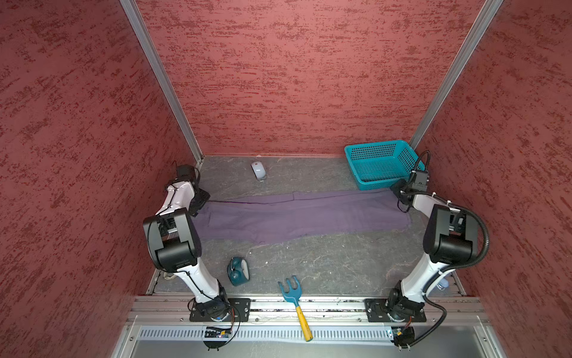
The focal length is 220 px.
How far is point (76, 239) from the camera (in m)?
0.56
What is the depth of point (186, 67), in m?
0.89
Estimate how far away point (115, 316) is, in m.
0.69
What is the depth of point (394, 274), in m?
0.84
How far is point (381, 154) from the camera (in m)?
1.21
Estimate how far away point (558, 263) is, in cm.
55.1
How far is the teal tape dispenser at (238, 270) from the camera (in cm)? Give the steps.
Opposite edges: (238, 256), (238, 285)
Actual span ≈ 9.9 cm
Span in the image = 285 - 256 = 29 px
Distance from the camera = focal length · actual span / span in the image = 220 · 9.9 / 29 = 75.1 cm
